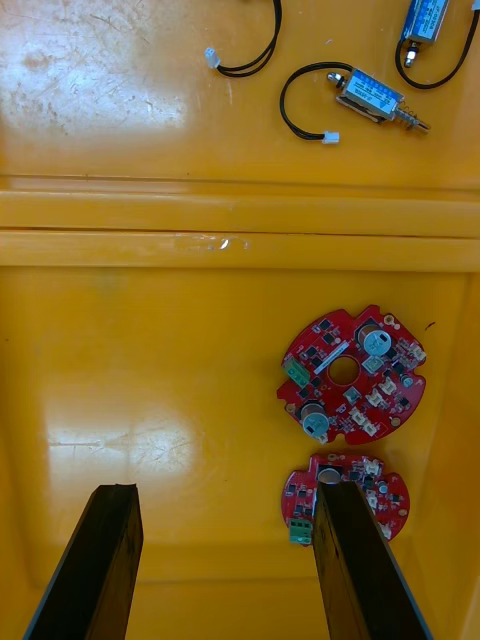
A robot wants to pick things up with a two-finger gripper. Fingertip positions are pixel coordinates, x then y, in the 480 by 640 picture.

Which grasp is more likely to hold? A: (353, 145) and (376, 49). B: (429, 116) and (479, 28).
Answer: A

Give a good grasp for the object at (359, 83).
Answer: [[359, 138], [392, 70]]

